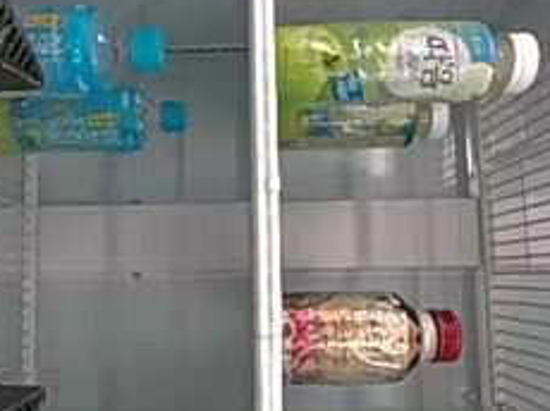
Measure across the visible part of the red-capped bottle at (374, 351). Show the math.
Physical size ≈ 6.0 cm
Edge pixels: (374, 295), (374, 383)
Size in pixels = 383 − 295 = 88 px
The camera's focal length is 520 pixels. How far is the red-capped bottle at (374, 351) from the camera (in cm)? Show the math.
Depth = focal length × physical size ÷ size in pixels = 520 × 6.0 ÷ 88 = 35.5 cm
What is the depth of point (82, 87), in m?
0.373
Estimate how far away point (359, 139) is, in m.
0.499
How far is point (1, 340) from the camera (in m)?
0.619
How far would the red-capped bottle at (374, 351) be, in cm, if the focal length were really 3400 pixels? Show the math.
Depth = focal length × physical size ÷ size in pixels = 3400 × 6.0 ÷ 88 = 231.8 cm
